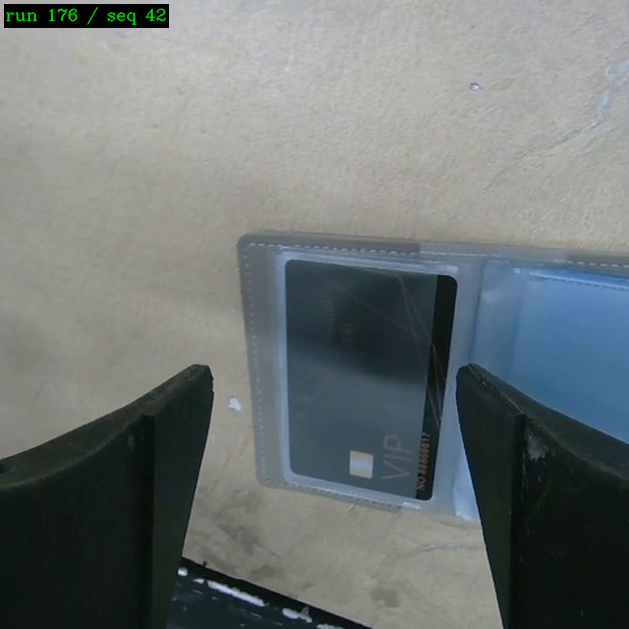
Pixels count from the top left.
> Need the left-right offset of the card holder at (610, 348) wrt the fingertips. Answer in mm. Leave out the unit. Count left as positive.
-79
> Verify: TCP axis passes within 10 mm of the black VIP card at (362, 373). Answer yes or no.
no
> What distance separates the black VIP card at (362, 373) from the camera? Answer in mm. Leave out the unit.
172
